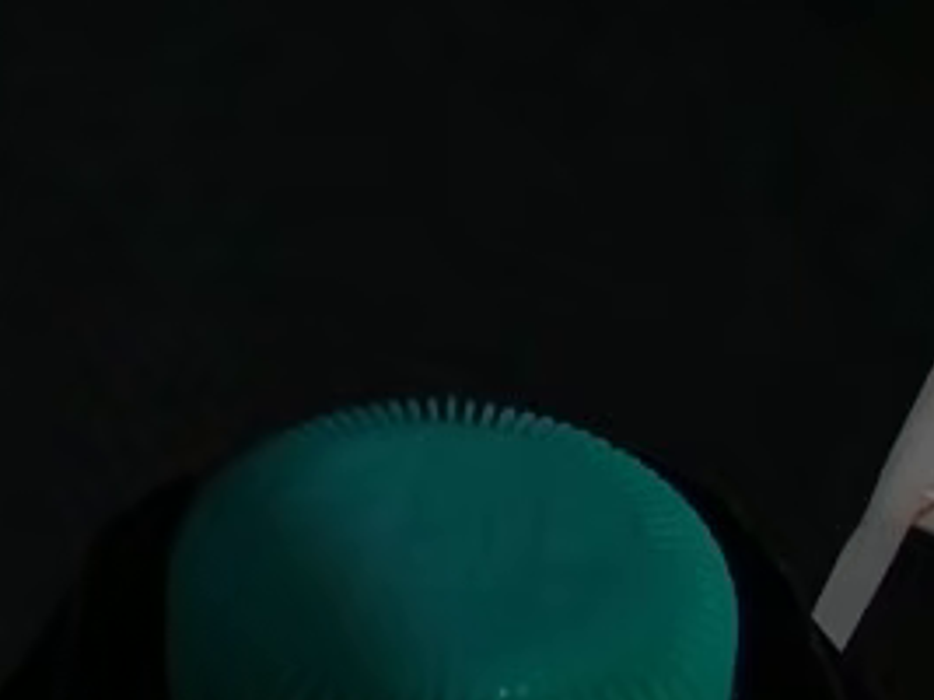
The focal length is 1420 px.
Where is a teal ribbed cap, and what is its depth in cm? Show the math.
Position in the image: (453, 621)
Edges: (173, 687), (729, 687)
Span in the image = 729 − 173 = 556 px
Actual span ≈ 2.7 cm
Distance = focal length × actual span / span in the image = 1420 × 2.7 / 556 = 6.9 cm
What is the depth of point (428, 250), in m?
0.626
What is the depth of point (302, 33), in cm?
60.4
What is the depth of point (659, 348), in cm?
64.0
